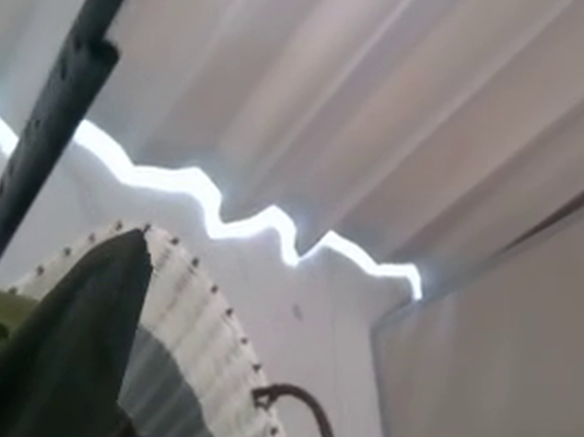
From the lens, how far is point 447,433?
1354 mm

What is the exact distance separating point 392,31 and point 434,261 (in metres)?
0.64

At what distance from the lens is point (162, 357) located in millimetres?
935

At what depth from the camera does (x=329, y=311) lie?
5.189 ft

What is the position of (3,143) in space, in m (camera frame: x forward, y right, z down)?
(1.336, -0.518, -0.134)

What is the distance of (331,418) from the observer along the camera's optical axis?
4.641 ft

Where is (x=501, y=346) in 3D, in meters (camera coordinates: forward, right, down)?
(1.332, 0.414, 0.250)

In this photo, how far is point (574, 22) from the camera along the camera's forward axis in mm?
1186

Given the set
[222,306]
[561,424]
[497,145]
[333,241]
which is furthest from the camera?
[333,241]

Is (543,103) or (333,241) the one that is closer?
(543,103)

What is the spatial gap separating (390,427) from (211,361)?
722 millimetres

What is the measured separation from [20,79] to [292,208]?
1.914ft

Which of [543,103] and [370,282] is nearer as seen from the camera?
[543,103]

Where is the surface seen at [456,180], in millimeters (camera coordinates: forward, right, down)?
(1466, 350, -81)

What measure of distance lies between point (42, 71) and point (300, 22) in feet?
1.46

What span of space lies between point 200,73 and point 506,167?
64.2 cm

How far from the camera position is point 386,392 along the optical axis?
4.995ft

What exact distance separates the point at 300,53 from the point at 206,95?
0.646 ft

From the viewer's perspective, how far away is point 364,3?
117.4 cm

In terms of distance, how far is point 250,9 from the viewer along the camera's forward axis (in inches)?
47.08

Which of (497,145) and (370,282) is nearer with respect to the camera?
(497,145)

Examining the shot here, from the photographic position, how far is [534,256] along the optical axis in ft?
4.45

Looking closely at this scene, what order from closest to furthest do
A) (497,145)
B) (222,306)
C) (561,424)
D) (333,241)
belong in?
(222,306), (561,424), (497,145), (333,241)
